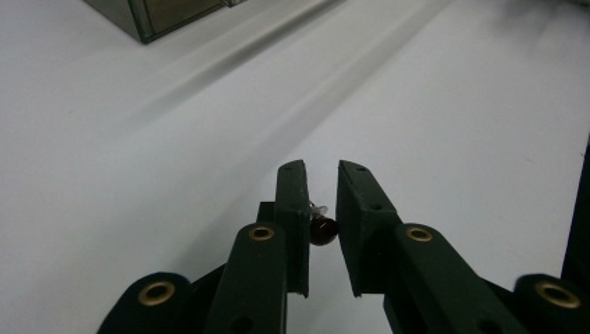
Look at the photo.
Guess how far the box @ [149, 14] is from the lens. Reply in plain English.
The distance between the lens and the box @ [149, 14] is 0.184 m.

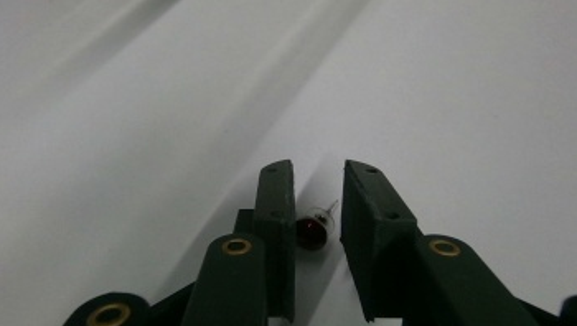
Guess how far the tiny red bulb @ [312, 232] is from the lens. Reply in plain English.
The distance between the lens and the tiny red bulb @ [312, 232] is 0.103 m.

